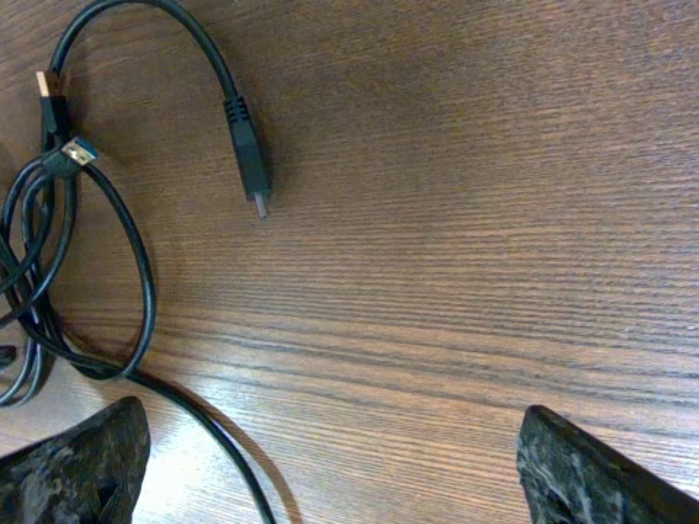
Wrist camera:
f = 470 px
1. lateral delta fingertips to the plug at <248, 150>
left by 1.5 inches
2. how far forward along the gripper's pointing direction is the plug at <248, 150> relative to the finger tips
5.0 inches
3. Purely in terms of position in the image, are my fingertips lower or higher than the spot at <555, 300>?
lower
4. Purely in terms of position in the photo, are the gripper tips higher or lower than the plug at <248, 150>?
lower
